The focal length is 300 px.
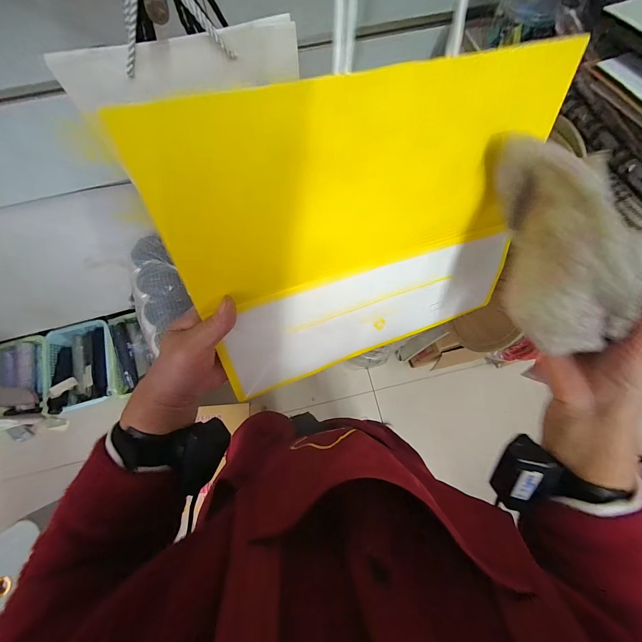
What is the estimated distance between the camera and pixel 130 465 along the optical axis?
0.838 feet

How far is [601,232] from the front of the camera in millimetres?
201

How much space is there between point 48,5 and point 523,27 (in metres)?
0.702

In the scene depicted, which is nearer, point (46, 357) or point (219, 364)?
point (219, 364)

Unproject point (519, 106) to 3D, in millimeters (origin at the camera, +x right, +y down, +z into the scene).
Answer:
(154, -166, 234)

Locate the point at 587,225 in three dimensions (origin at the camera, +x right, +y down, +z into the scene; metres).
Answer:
(0.180, -0.065, 0.205)

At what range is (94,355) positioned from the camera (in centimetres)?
130.6

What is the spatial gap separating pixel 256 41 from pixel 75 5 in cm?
39.7

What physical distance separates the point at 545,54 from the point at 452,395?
1.309 meters

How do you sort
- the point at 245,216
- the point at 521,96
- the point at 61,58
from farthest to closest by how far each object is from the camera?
the point at 61,58, the point at 521,96, the point at 245,216

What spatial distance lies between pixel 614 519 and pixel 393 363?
1.065 metres

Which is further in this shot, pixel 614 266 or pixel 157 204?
pixel 614 266

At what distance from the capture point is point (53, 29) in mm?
452

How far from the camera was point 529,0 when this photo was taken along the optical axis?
469 mm

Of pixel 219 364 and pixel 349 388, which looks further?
pixel 349 388

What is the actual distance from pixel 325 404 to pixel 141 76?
1.190 m

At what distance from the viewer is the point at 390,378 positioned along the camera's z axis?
1.310 meters

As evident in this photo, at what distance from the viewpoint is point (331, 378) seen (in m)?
1.292

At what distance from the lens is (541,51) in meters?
0.211

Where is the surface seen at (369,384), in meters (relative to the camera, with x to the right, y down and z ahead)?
(0.210, 0.276, 1.321)

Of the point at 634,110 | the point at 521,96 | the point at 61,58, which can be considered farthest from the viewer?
the point at 634,110

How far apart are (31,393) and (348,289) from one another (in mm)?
1479

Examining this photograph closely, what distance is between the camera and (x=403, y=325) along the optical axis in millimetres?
337
